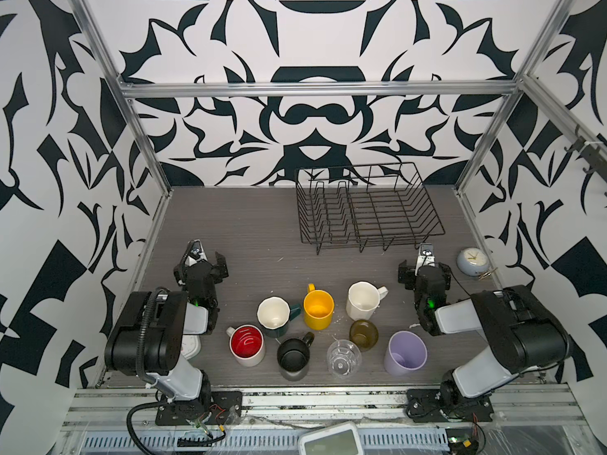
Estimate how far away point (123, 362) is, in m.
0.454
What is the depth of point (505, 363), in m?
0.485
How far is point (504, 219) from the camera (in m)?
1.009
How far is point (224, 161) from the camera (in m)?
1.187
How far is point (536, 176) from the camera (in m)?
0.892
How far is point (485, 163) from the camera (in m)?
1.138
